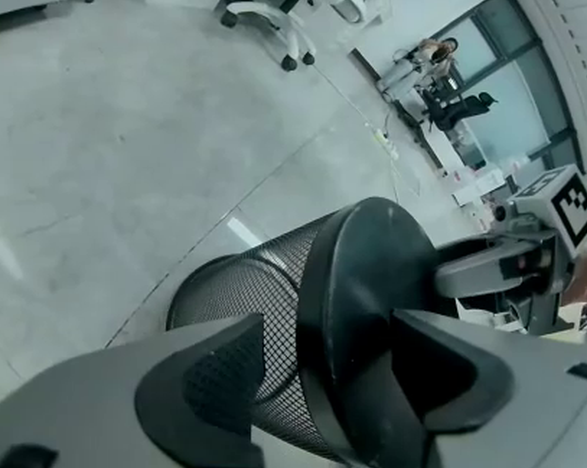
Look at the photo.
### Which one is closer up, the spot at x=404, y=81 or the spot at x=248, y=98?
the spot at x=248, y=98

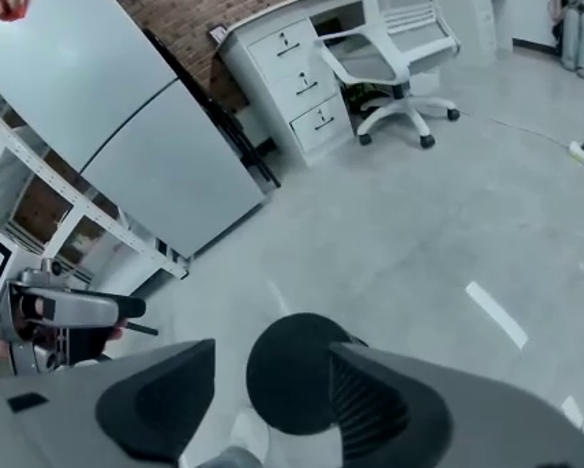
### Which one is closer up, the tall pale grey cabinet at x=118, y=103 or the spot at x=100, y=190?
the tall pale grey cabinet at x=118, y=103

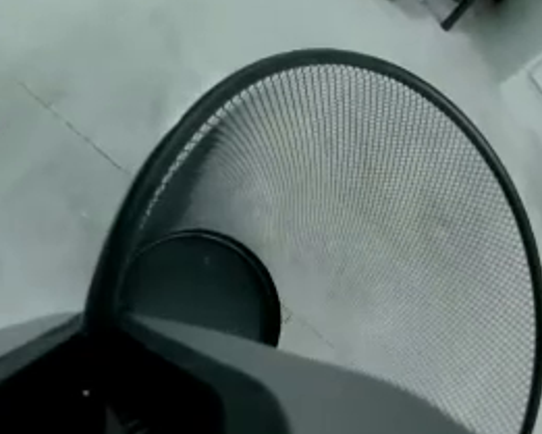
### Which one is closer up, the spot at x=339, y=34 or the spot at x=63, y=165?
the spot at x=63, y=165

